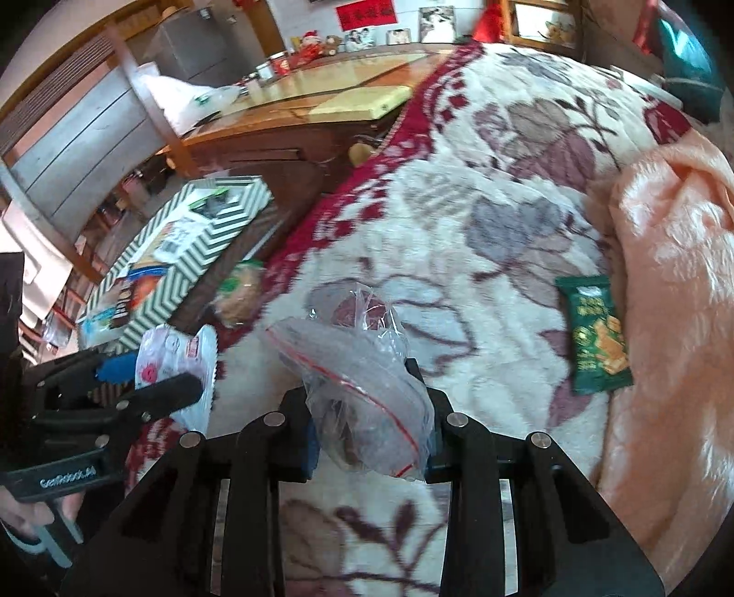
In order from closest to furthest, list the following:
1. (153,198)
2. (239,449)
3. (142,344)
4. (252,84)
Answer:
(239,449), (142,344), (252,84), (153,198)

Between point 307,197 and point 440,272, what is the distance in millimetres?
194

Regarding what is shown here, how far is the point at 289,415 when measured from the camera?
0.083 metres

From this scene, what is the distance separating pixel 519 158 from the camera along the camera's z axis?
0.290m

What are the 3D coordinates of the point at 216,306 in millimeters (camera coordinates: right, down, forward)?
(-131, 5, 229)

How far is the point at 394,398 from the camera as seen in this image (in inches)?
2.88

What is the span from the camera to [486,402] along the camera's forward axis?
157 mm

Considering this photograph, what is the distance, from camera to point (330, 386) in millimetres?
82

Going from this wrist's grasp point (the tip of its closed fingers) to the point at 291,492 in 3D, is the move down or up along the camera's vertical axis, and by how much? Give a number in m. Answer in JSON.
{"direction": "down", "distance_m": 0.088}

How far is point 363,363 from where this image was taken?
0.269ft

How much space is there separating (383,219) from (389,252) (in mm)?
46

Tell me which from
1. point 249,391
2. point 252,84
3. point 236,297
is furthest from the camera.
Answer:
point 252,84

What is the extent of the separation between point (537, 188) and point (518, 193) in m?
0.050

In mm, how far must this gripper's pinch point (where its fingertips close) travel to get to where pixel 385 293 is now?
97

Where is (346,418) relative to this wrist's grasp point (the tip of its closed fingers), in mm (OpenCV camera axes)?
(-6, -3, -53)

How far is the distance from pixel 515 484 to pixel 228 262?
308 mm

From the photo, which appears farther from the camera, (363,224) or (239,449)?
(363,224)

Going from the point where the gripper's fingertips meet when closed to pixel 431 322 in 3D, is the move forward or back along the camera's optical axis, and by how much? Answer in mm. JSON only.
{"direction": "forward", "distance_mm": 65}

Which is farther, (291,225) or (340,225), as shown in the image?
(291,225)

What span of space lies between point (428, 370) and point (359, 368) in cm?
10.6

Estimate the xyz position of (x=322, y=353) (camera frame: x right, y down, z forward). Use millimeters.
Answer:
(-13, 18, 92)

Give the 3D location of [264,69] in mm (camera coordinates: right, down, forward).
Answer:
(-549, -1289, 1113)

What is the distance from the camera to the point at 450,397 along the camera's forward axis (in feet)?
0.536

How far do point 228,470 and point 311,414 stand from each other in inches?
1.29

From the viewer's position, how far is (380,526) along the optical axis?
12.9 cm

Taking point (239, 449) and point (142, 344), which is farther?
point (142, 344)

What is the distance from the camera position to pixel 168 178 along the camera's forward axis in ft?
6.420
